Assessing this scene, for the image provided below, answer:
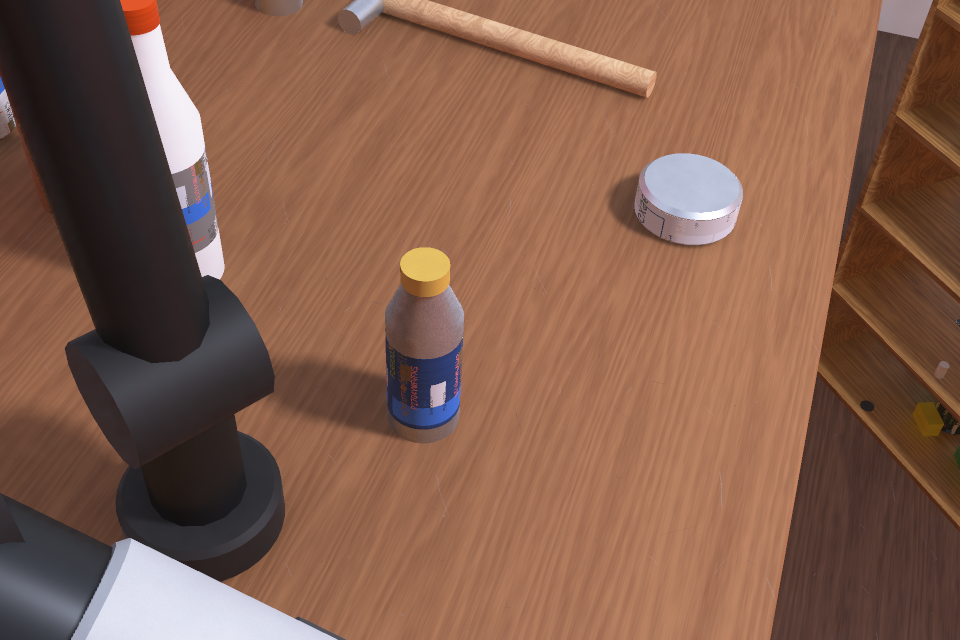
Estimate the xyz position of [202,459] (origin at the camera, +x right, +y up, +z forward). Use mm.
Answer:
(-153, -77, 611)

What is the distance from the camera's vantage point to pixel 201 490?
2.063 ft

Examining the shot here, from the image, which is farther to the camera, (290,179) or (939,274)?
(939,274)

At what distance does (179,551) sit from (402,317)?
0.618 feet

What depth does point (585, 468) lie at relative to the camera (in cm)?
73.7

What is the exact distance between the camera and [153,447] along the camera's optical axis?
564mm

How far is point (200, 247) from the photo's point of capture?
2.651ft

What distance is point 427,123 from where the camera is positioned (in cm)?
99.9

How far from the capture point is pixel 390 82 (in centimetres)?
104.2

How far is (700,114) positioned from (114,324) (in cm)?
64.9

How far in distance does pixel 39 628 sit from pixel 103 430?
32.8 centimetres

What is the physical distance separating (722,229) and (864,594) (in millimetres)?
1096

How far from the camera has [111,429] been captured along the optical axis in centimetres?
58.3

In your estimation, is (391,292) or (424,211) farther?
(424,211)

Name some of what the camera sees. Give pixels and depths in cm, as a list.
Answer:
- can [688, 199]: 88.5 cm

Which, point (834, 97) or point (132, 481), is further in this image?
point (834, 97)

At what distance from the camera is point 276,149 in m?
0.963

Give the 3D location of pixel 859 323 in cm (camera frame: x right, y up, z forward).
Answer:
(72.8, -0.7, 212.2)
